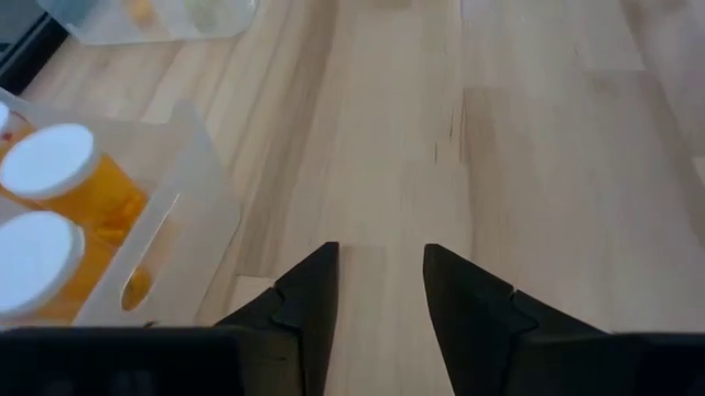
Counting only the direction the gripper points, the white cap at x=42, y=242 is ahead of the jaw tips by 0.048 metres.
Relative to the gripper, the white cap at x=42, y=242 is on the left.
